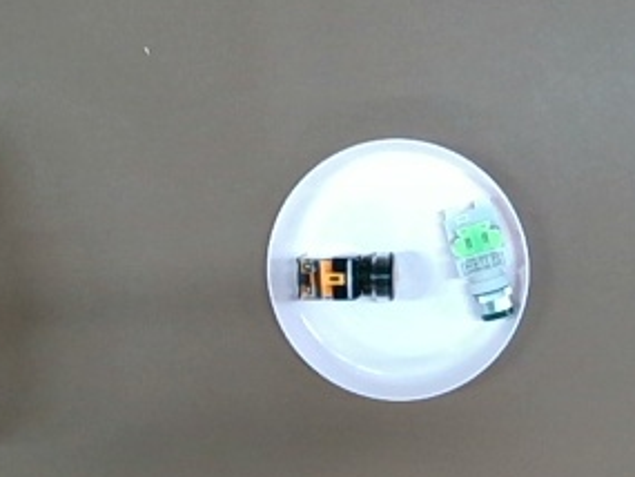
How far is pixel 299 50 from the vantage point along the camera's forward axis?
0.624 m

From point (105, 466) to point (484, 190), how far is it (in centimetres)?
35.8

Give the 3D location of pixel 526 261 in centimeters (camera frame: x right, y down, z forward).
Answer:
(14.8, 1.7, 59.8)

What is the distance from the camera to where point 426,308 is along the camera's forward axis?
0.616 metres

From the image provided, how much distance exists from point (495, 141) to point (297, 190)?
0.468 ft

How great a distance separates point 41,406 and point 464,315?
0.331 meters

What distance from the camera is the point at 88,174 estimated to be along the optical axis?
65.9 centimetres

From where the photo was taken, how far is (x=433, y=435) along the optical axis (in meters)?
0.628

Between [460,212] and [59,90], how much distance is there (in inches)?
11.78

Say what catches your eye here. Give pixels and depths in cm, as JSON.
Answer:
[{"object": "switch", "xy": [346, 279], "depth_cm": 59.5}]

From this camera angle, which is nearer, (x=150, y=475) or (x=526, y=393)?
(x=526, y=393)

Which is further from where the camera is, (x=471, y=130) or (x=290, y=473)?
(x=290, y=473)

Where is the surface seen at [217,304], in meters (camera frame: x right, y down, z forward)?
(-0.072, 0.050, 0.649)

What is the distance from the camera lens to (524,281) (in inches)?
23.45

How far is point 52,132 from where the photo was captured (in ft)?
2.168

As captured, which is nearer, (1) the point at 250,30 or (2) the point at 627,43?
(2) the point at 627,43

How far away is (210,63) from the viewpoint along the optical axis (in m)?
0.636

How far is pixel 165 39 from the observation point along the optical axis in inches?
25.19
